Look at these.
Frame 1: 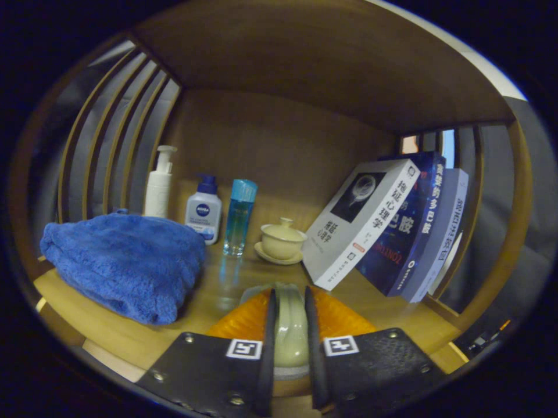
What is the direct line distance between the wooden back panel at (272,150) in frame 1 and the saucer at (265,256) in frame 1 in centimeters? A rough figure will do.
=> 23cm
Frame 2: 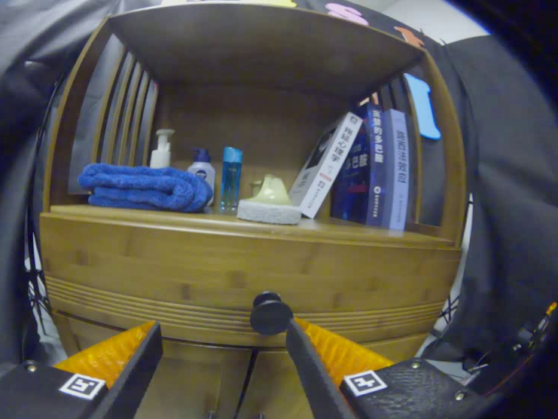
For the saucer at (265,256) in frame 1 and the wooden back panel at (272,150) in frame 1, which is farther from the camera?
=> the wooden back panel
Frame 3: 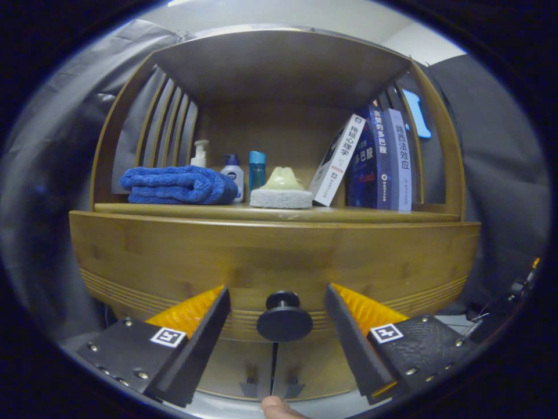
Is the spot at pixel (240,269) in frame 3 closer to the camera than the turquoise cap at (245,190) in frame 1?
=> yes
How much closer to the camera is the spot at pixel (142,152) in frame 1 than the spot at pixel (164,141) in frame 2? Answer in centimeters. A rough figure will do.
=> 21cm
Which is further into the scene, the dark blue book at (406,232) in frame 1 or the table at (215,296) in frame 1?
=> the dark blue book
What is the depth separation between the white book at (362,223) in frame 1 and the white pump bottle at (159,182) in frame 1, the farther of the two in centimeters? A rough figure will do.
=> 5cm
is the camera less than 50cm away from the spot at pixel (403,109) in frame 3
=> yes
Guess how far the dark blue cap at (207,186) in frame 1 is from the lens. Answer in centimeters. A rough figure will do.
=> 31cm
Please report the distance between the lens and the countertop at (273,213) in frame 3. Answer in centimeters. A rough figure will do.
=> 17cm
